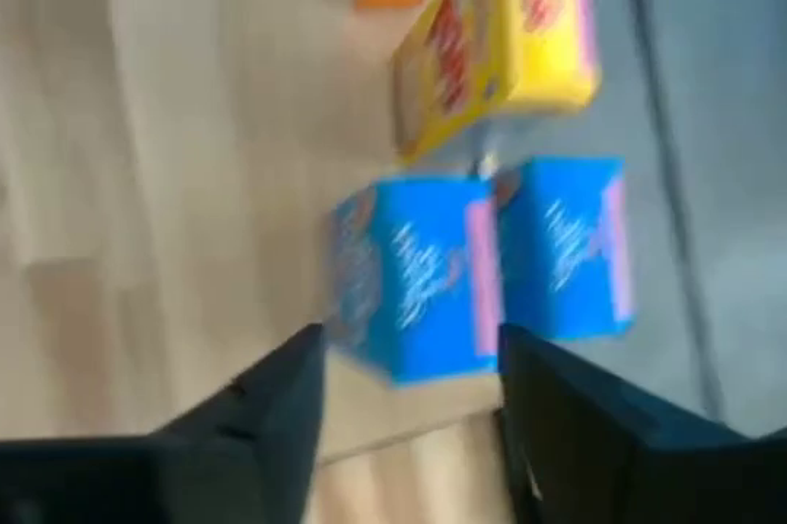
how far left or right do the fingers have to go to be in line with the yellow box near <493, 56>
(in centimeters) Use a full sentence.
Answer: The left-right offset of the yellow box near <493, 56> with respect to the end effector is 3.6 centimeters to the right.
Along the gripper's pointing direction, would the yellow box near <493, 56> lie beyond a 5 centimeters advance? Answer yes or no.
Answer: Yes.
tell me up or down in the wrist image to point at the yellow box near <493, 56>
Use a full sentence.
Answer: In the camera picture, the jaws need to travel toward the yellow box near <493, 56> by going up.
